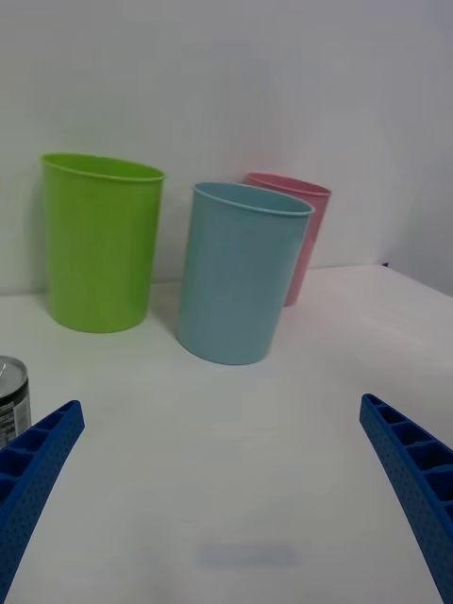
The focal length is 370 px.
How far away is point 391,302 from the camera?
862 mm

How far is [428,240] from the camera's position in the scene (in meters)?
1.192

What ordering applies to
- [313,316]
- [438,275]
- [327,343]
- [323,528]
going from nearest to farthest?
[323,528]
[327,343]
[313,316]
[438,275]

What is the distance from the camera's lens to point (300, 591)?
26.5cm

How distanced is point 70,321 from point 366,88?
742 mm

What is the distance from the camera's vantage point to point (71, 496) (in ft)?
1.012

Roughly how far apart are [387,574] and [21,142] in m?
0.632

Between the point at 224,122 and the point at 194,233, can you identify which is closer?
the point at 194,233

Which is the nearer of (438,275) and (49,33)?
(49,33)

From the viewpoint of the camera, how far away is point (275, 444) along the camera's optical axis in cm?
39.8

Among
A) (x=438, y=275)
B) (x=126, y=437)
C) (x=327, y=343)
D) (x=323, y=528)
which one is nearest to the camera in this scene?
(x=323, y=528)

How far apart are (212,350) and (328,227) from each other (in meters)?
0.543

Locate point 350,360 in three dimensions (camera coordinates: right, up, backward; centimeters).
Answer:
(20.1, -9.0, -59.4)

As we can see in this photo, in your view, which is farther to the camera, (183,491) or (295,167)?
(295,167)

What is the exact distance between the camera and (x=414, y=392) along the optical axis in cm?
53.2

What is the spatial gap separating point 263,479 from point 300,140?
64.6cm

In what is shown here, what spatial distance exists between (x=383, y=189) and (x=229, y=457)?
0.835 m

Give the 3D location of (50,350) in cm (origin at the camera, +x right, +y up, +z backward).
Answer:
(-23.1, -6.2, -48.8)

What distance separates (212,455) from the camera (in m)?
0.372

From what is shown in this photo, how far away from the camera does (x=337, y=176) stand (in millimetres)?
847

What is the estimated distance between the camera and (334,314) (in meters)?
0.746

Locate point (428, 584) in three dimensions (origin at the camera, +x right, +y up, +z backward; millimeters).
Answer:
(157, -216, -283)

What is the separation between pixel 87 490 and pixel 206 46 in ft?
2.037
